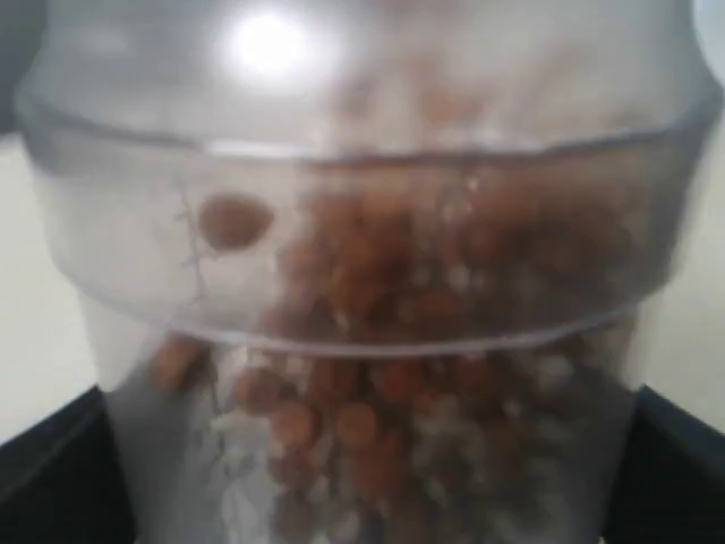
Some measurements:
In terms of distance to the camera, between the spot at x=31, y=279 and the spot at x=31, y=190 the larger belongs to the spot at x=31, y=190.
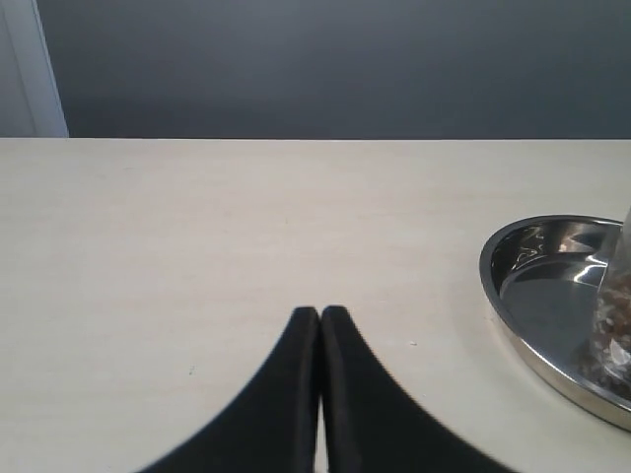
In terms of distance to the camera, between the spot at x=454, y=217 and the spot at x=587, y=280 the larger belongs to the spot at x=454, y=217.
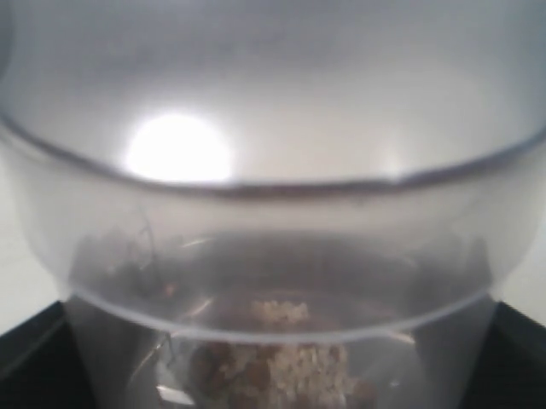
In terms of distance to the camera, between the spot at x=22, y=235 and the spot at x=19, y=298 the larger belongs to the spot at x=22, y=235.
